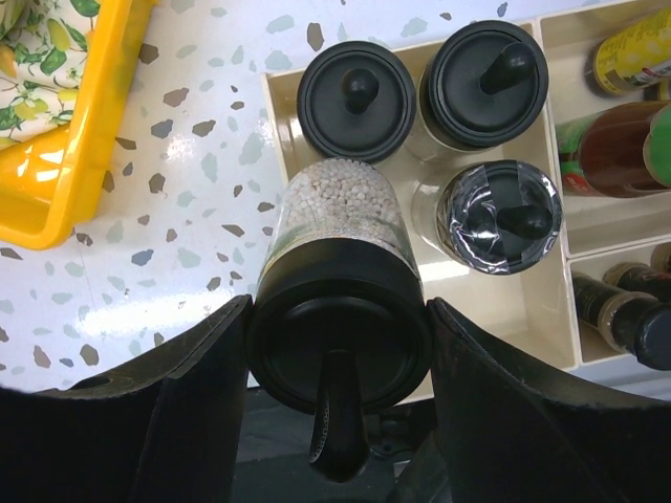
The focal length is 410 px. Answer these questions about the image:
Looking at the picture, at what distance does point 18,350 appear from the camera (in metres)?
0.341

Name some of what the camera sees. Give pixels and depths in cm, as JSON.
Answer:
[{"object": "cream organizer box", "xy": [504, 304], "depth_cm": 33.4}, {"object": "glossy-topped jar", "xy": [501, 216], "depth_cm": 20.6}, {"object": "reddish bottle", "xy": [607, 136], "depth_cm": 21.9}, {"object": "black-lidded jar", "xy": [355, 100], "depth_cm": 18.2}, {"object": "yellow-labelled bottle", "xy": [629, 52], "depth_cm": 26.1}]

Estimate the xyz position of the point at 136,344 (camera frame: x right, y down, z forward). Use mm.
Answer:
(-173, 72, 341)

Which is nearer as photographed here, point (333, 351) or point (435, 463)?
point (333, 351)

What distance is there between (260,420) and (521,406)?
1.046 ft

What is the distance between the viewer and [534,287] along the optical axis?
12.19 inches

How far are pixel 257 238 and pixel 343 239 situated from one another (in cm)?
20.5

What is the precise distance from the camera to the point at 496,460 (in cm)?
8.1

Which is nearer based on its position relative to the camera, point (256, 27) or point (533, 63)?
point (533, 63)

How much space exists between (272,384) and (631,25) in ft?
1.041

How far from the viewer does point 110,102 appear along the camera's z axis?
0.283 metres

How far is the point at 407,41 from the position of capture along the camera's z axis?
12.18 inches

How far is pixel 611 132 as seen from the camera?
0.217 meters

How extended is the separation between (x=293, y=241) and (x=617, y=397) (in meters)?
0.107

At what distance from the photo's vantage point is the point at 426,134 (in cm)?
24.4

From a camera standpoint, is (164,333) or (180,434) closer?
(180,434)

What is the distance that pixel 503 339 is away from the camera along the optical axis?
0.333 metres

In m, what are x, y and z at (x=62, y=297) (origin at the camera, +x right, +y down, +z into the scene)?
(-0.231, 0.032, 0.334)
